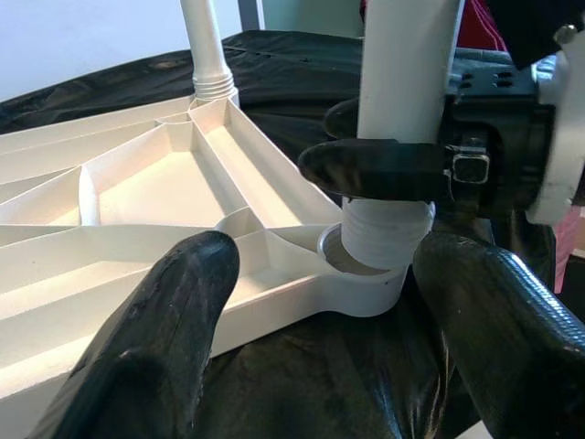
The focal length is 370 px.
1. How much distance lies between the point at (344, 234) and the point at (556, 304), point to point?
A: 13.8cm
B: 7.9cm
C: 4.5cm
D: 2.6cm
A
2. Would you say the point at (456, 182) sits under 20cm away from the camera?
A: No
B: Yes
B
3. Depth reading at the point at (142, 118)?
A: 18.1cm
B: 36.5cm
B
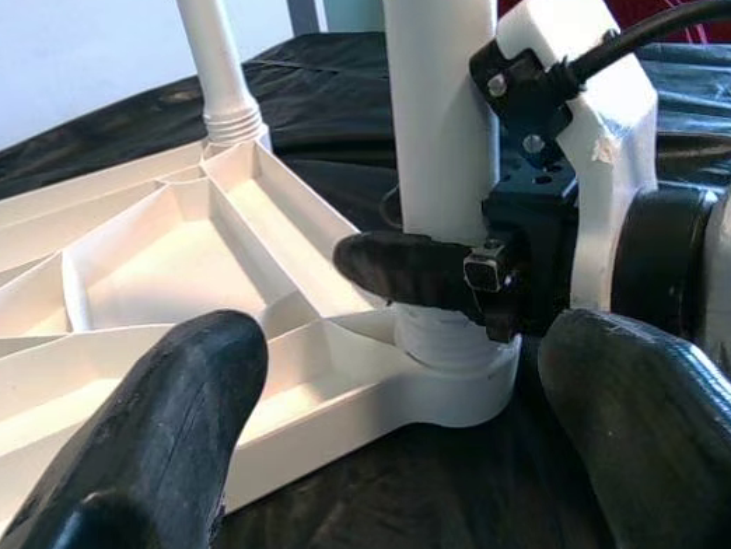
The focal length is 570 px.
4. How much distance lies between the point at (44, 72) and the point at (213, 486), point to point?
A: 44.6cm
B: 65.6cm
B
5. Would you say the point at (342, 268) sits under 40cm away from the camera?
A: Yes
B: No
A
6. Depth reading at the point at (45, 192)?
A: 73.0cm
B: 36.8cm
B
